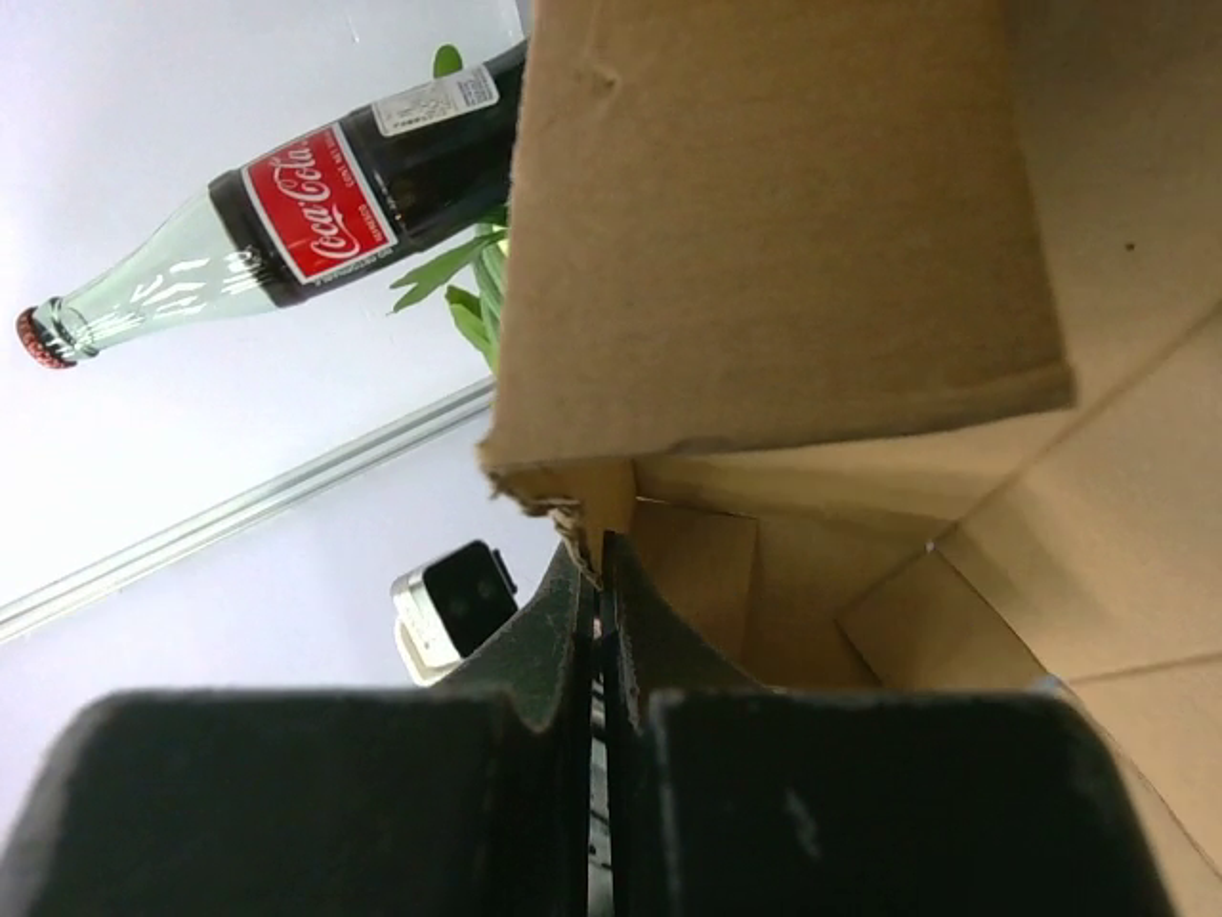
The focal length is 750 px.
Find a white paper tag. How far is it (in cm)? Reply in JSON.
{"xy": [468, 90], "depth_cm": 30.9}
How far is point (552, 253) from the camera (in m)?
0.085
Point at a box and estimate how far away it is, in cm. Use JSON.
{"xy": [829, 237], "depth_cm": 8.2}
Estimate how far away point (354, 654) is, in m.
0.824
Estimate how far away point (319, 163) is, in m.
0.299
